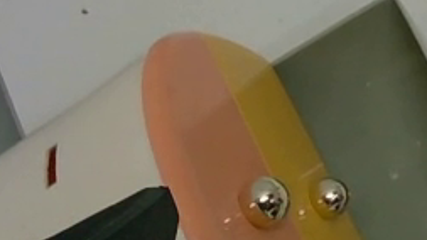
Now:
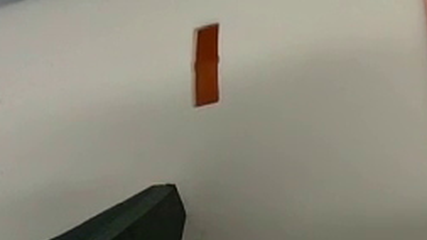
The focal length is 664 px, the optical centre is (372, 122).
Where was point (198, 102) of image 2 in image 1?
[48, 184]
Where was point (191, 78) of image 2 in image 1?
[45, 174]
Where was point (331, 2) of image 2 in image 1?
[103, 115]
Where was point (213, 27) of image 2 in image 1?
[55, 147]
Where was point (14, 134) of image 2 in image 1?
out of view
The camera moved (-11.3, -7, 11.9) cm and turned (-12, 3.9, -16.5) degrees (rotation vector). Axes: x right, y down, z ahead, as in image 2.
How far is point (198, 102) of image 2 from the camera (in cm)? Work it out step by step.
Same point in image 1: (48, 184)
Lens distortion: small
Without the rotation = (48, 184) rotated by (12, -3.9, 16.5) degrees = (0, -61)
Parallax in x = 0 - 198 = -198 px
Pixels from centre = 0 - 372 = -372 px
Depth = (focal length * move right - pixels from centre * move ahead) / parallax = (664 * (-11.3) - (-372) * 11.9) / (-198) = (-7503.2 - (-4426.8)) / (-198) = -3076.4 / (-198) = 15.5 cm
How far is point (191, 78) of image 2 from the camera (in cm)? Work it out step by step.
Same point in image 1: (45, 174)
Lens distortion: small
Without the rotation = (45, 174) rotated by (12, -3.9, 16.5) degrees = (-1, -72)
Parallax in x = -1 - 191 = -192 px
Pixels from centre = -1 - 372 = -373 px
Depth = (focal length * move right - pixels from centre * move ahead) / parallax = (664 * (-11.3) - (-373) * 11.9) / (-192) = (-7503.2 - (-4438.7)) / (-192) = -3064.5 / (-192) = 16.0 cm
